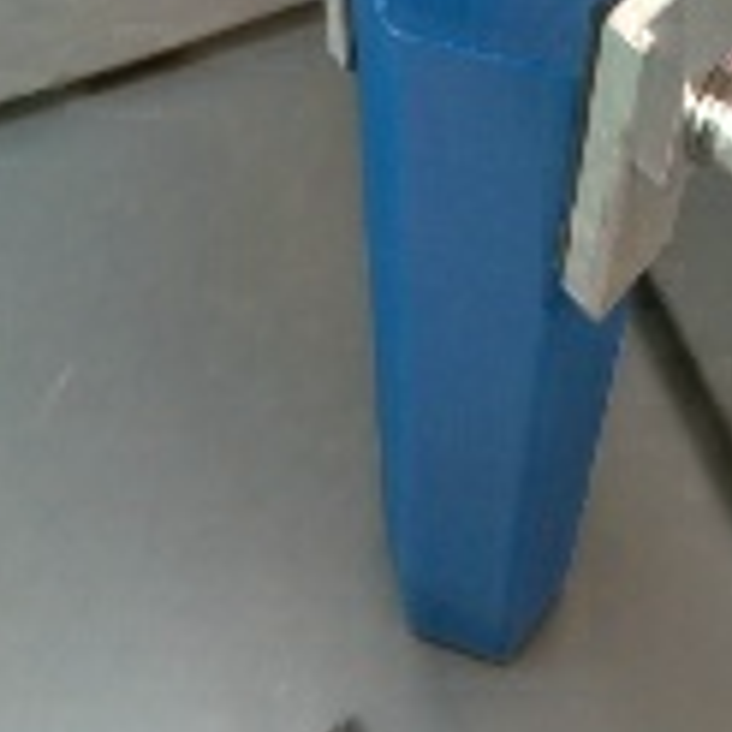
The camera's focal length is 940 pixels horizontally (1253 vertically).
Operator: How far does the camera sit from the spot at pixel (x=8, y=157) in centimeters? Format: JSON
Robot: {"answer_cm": 32.4}
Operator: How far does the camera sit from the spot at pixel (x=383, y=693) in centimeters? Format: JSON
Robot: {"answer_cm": 23.8}
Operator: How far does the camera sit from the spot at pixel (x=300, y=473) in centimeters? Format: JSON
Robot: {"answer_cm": 26.7}
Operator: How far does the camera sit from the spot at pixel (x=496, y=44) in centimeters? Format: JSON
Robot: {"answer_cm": 11.4}
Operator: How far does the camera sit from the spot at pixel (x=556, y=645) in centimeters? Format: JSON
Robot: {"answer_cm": 24.1}
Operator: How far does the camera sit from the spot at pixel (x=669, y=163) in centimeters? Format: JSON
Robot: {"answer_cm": 10.9}
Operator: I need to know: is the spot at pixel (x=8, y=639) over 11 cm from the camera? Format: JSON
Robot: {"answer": true}
